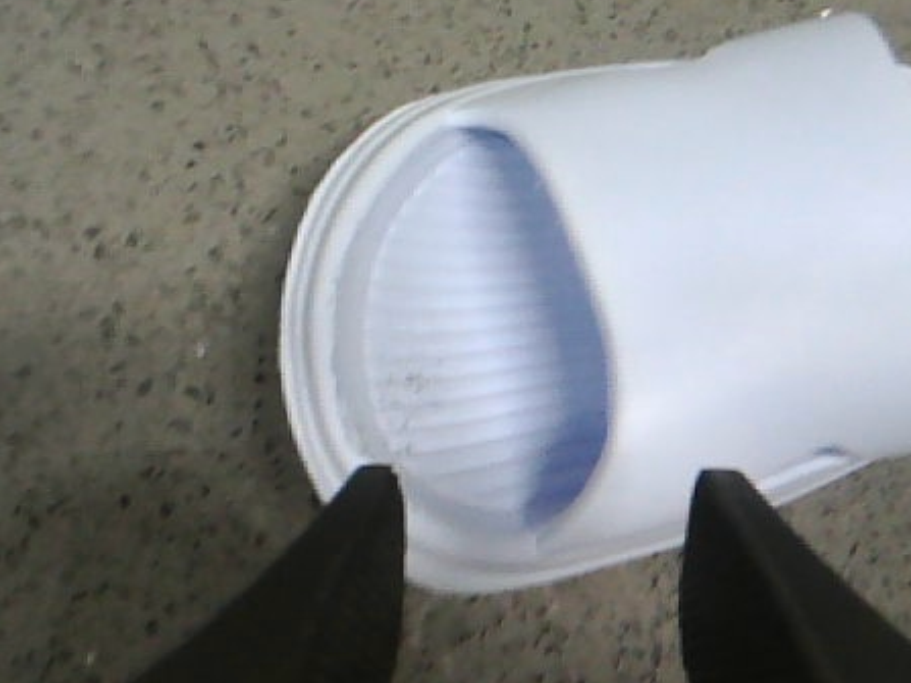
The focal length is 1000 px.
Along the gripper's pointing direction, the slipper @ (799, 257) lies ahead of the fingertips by 6.9cm.
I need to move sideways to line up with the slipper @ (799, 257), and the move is 4.5cm to the right.
